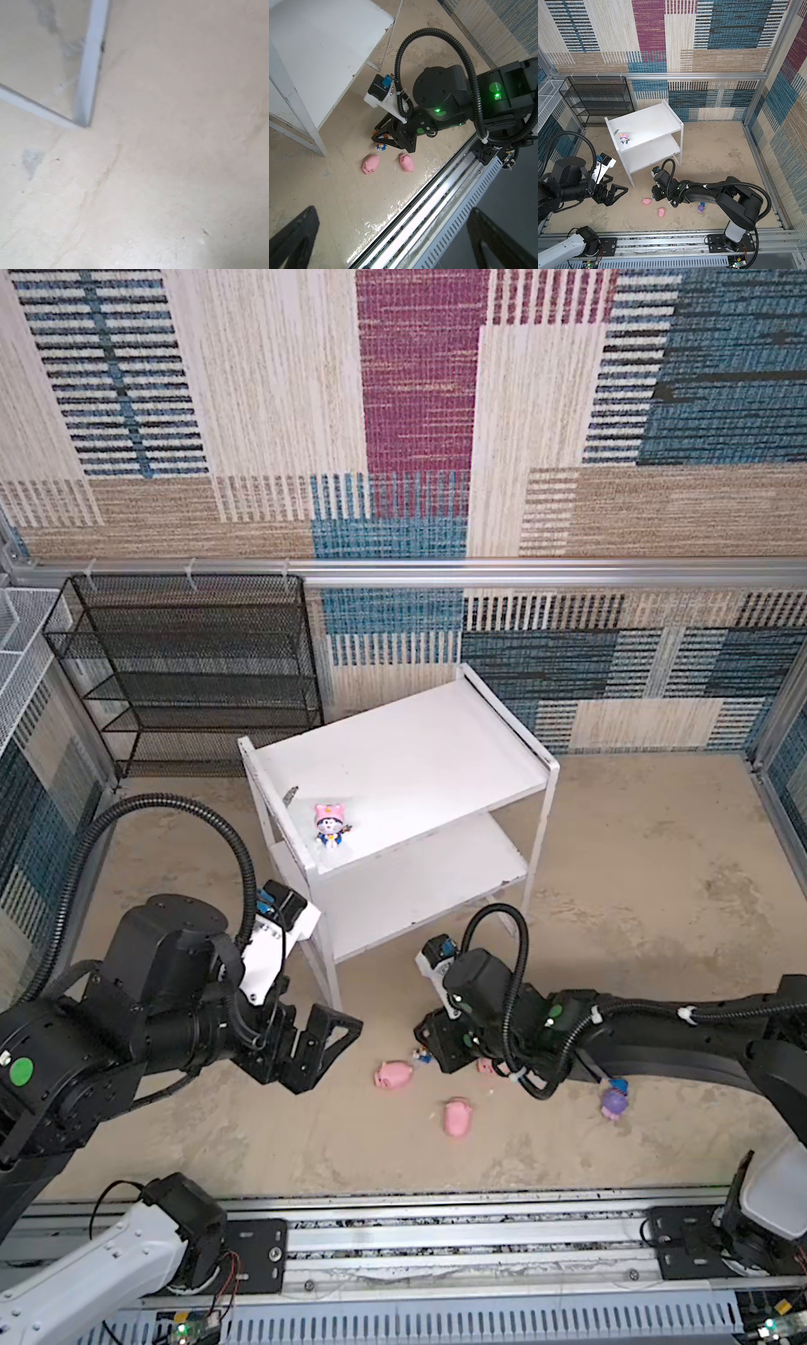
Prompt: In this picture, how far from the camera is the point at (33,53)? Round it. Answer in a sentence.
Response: It's roughly 22 cm from the lens.

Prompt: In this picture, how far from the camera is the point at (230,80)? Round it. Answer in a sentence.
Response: It's roughly 14 cm from the lens.

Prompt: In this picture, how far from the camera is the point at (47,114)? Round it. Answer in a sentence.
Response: It's roughly 16 cm from the lens.

